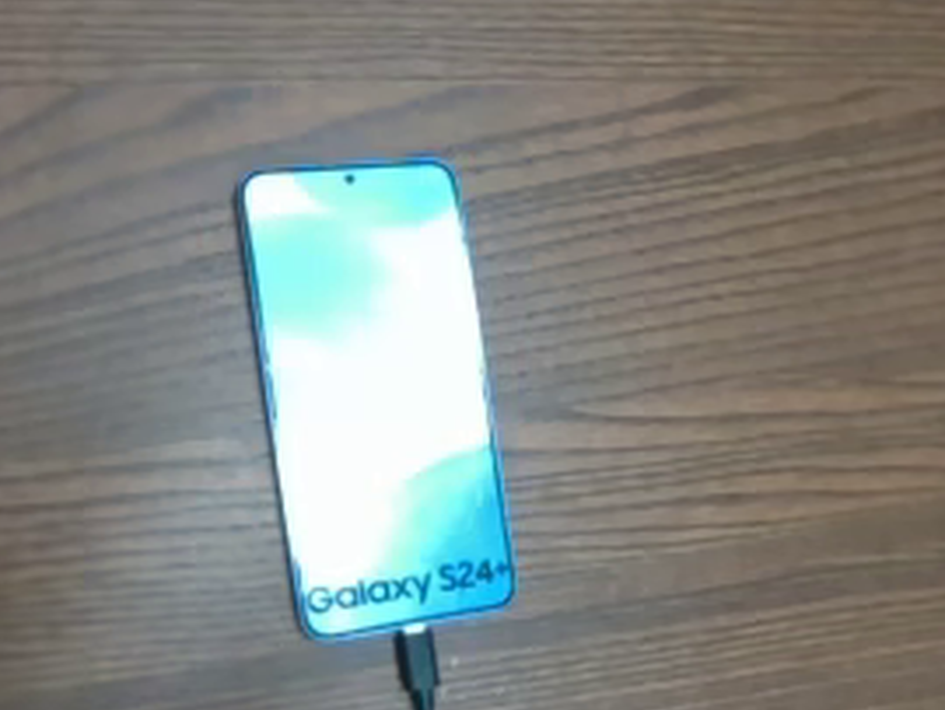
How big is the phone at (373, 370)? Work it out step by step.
Actual span ≈ 15.6 cm
Edges: (344, 167), (410, 624)
Span in the image = √((410 − 344)² + (624 − 167)²) = 462 px
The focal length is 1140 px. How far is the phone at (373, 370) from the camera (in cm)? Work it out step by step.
Depth = focal length × actual span ÷ span in the image = 1140 × 15.6 ÷ 462 = 38.5 cm
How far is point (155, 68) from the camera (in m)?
0.37
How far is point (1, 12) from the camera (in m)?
0.36
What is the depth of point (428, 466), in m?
0.39
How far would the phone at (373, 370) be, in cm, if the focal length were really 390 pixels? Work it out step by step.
Depth = focal length × actual span ÷ span in the image = 390 × 15.6 ÷ 462 = 13.2 cm
